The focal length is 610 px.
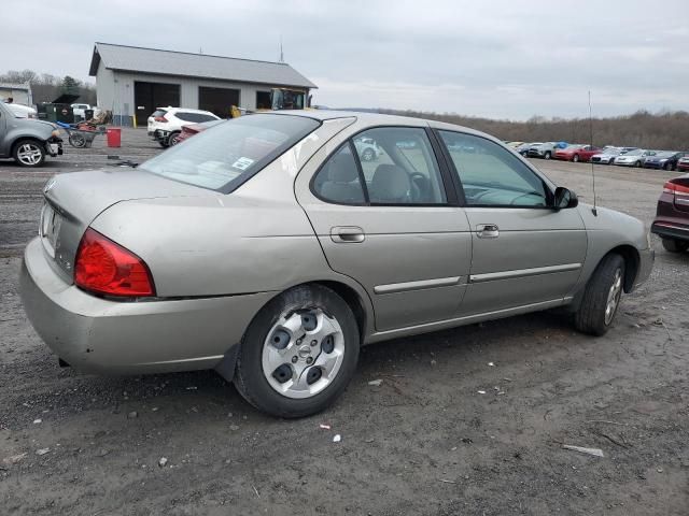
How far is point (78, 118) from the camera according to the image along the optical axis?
4016 centimetres

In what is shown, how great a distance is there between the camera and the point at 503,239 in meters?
3.96

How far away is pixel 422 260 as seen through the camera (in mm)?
3537

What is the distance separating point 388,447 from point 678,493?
139 centimetres

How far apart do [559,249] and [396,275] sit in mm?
1545

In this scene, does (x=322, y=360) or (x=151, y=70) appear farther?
(x=151, y=70)

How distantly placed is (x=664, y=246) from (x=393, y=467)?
7.91m

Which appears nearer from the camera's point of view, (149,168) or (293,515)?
(293,515)

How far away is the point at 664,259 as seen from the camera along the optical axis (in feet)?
28.2

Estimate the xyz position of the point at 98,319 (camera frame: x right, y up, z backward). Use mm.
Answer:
(-1053, -265, -2621)

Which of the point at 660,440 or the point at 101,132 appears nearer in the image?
the point at 660,440

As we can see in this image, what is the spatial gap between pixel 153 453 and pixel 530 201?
292cm

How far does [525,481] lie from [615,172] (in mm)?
34309

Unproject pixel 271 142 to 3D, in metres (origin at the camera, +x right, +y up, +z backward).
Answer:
(-0.40, 0.64, -3.38)

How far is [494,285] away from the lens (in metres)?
4.00

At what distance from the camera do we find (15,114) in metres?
13.6

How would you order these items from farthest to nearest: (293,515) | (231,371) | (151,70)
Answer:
1. (151,70)
2. (231,371)
3. (293,515)

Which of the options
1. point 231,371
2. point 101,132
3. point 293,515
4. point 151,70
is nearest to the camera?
point 293,515

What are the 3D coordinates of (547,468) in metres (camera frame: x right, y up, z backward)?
(1.01, -1.05, -3.04)

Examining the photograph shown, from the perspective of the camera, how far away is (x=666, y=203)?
840cm

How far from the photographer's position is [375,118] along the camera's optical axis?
375 centimetres

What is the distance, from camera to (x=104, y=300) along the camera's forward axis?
2662mm

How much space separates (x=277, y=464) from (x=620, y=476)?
168 centimetres
